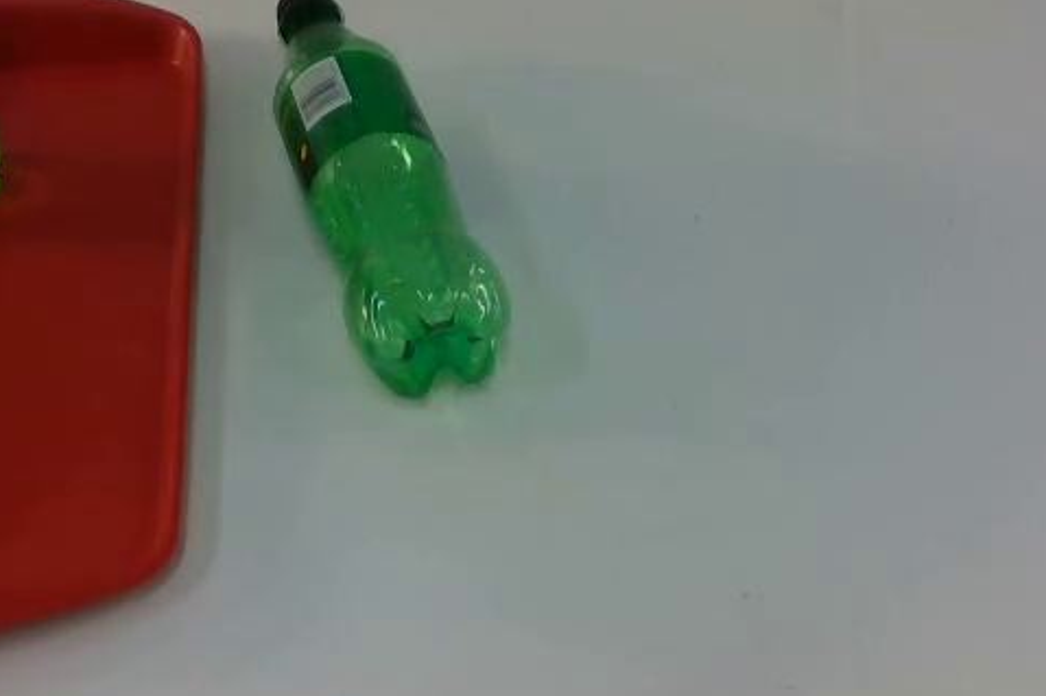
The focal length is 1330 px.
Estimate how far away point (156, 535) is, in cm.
46.6
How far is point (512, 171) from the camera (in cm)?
60.6
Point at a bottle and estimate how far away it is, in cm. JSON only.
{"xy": [424, 291], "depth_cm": 48.6}
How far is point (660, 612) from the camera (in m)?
0.45
